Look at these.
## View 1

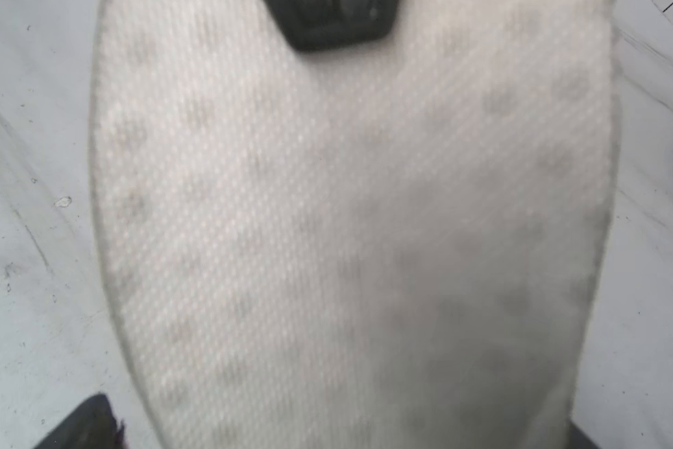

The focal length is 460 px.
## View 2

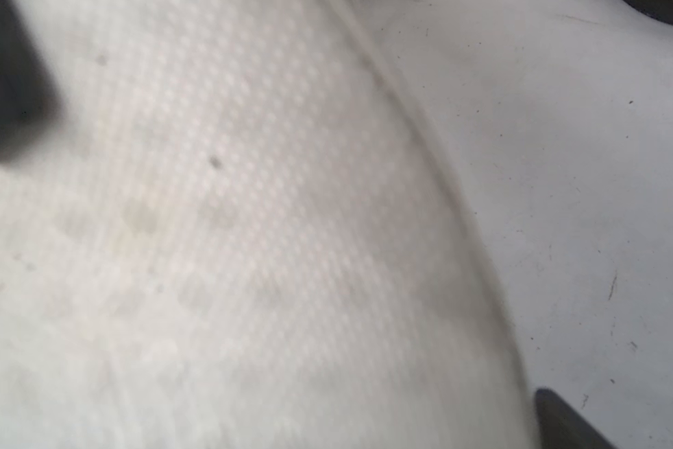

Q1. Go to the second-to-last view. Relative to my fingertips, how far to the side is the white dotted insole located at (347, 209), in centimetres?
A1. Right: 0.5 cm

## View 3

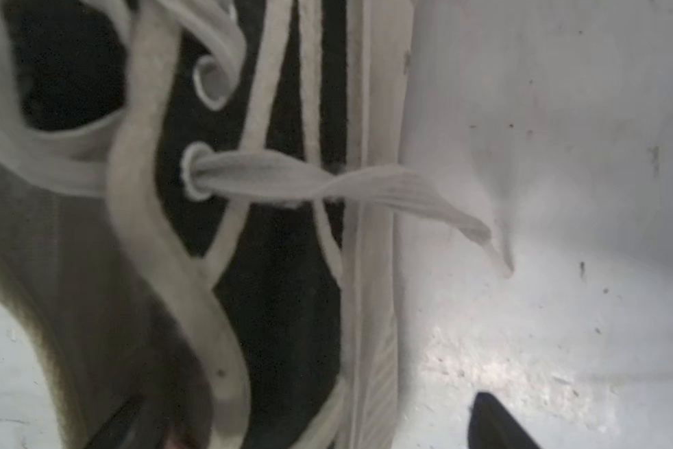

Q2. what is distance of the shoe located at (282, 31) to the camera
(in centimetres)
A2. 10.5 cm

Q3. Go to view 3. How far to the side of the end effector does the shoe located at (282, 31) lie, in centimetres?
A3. Left: 0.7 cm

